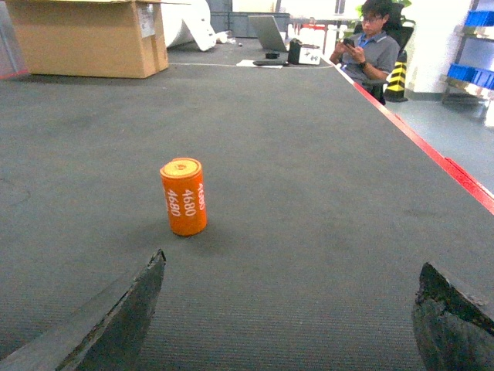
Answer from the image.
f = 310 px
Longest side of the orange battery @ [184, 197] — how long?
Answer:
about 0.092 meters
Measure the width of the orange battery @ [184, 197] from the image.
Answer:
about 0.044 meters
